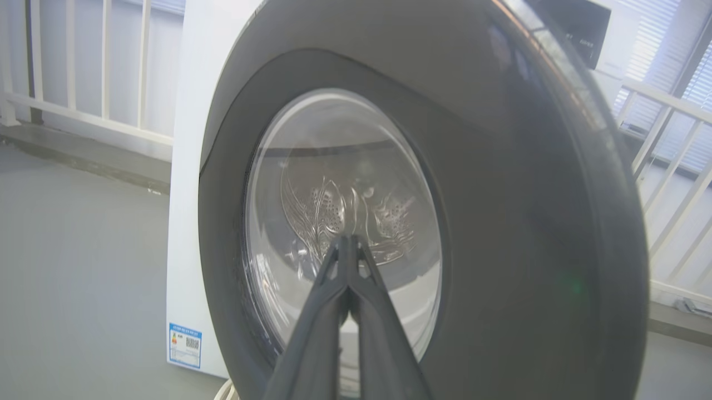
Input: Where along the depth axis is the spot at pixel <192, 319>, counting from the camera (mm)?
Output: Its depth is about 506 mm.
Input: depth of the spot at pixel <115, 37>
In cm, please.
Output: The spot at pixel <115, 37> sits about 111 cm away.
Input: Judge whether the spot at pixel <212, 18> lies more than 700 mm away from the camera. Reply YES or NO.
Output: NO.
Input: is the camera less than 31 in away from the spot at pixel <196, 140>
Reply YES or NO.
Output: YES.
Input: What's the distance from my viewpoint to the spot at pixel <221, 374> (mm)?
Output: Its depth is about 548 mm.
